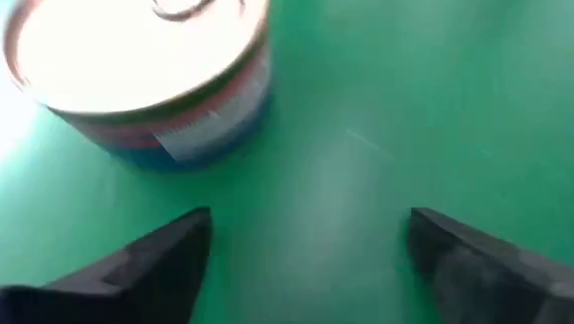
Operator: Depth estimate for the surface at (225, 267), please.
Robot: approx. 10.0 cm
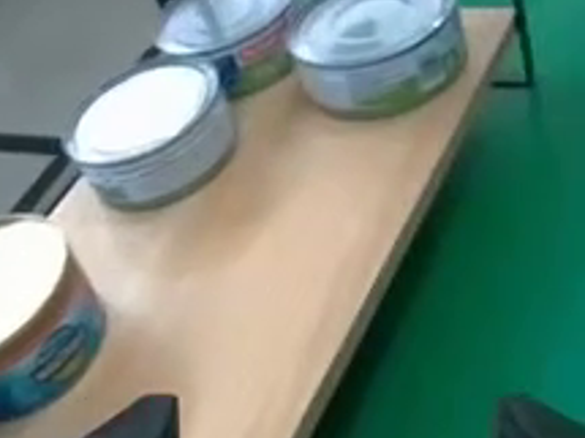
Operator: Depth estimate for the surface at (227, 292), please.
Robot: approx. 36.8 cm
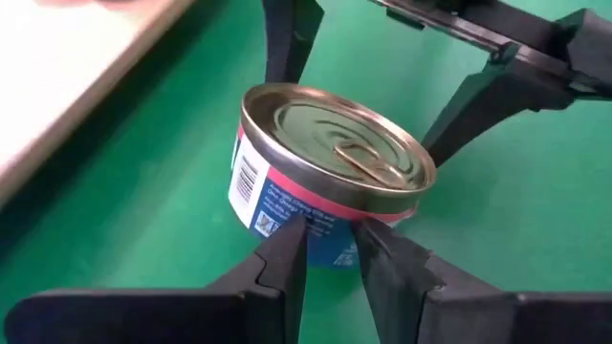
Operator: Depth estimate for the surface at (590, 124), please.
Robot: approx. 19.4 cm
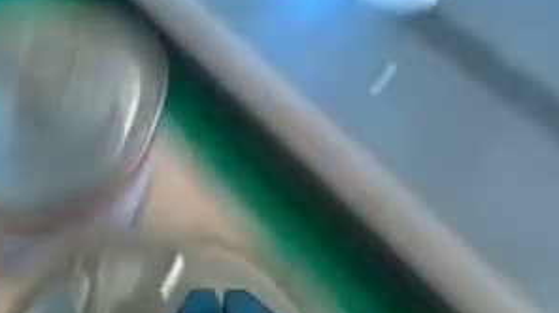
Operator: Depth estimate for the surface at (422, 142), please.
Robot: approx. 159.3 cm
